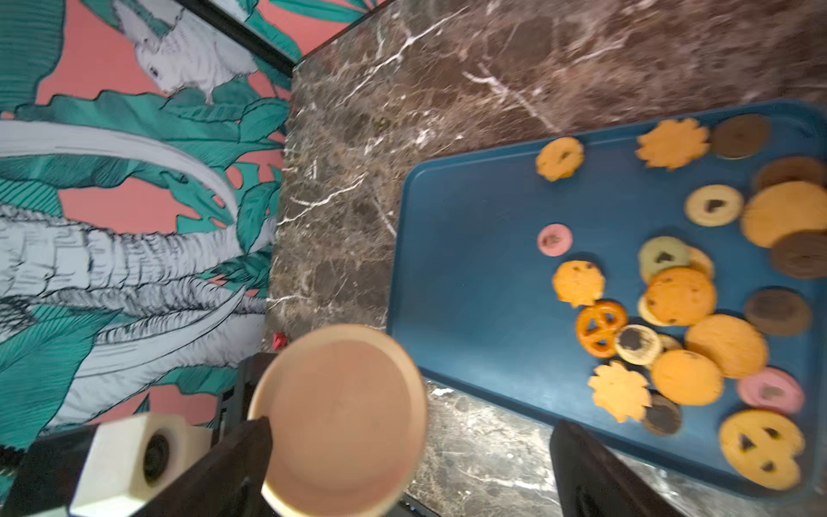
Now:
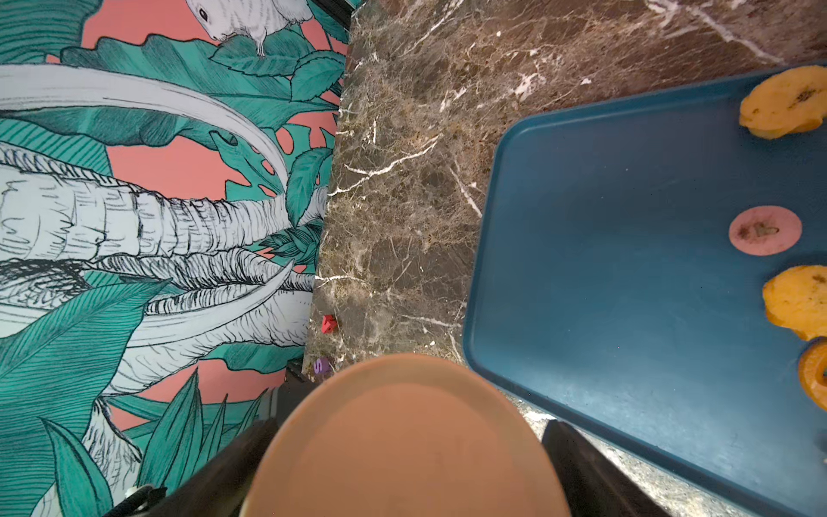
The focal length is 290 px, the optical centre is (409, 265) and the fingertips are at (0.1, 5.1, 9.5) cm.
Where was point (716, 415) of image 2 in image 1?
[537, 367]
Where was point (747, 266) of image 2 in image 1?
[547, 263]
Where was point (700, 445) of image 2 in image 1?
[534, 390]
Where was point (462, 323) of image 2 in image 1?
[387, 324]
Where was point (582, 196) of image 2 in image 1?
[460, 220]
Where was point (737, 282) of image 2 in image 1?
[542, 275]
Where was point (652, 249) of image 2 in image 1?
[499, 256]
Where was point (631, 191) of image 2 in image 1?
[487, 216]
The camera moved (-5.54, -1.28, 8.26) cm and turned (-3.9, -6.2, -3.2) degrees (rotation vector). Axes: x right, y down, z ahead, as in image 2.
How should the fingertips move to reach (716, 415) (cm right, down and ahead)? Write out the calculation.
Same point in image 1: (537, 367)
Lens distortion: small
With the camera's turn undone = (537, 367) rotated by (3.9, 6.2, 3.2) degrees = (567, 358)
Shift in x = 567 - 716 = -149 px
Pixels from centre = 567 - 409 = 158 px
Depth = (focal length * move right - pixels from centre * move ahead) / shift = (290 * (-5.54) - 158 * 8.26) / (-149) = (-1606.6 - 1305.08) / (-149) = -2911.68 / (-149) = 19.5 cm
Right of the camera: about 20.8 cm
Down from the camera: about 9.4 cm
Offset = (right, down, depth) - fingertips = (20.8, 9.4, 19.5) - (0.1, 5.1, 9.5) = (20.7, 4.3, 10.0) cm
Between the fingers? no
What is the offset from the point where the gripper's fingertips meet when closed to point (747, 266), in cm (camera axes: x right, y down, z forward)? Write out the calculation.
Same point in image 1: (547, 263)
Lens distortion: small
With the camera's turn undone = (547, 263) rotated by (3.9, 6.2, 3.2) degrees = (589, 252)
Shift in x = 589 - 747 = -158 px
Pixels from centre = 589 - 409 = 180 px
Depth = (focal length * move right - pixels from centre * move ahead) / shift = (290 * (-5.54) - 180 * 8.26) / (-158) = (-1606.6 - 1486.8) / (-158) = -3093.4 / (-158) = 19.6 cm
Right of the camera: about 23.0 cm
Down from the camera: about 0.0 cm
Offset = (right, down, depth) - fingertips = (23.0, 0.0, 19.6) - (0.1, 5.1, 9.5) = (22.9, -5.1, 10.1) cm
Between the fingers? no
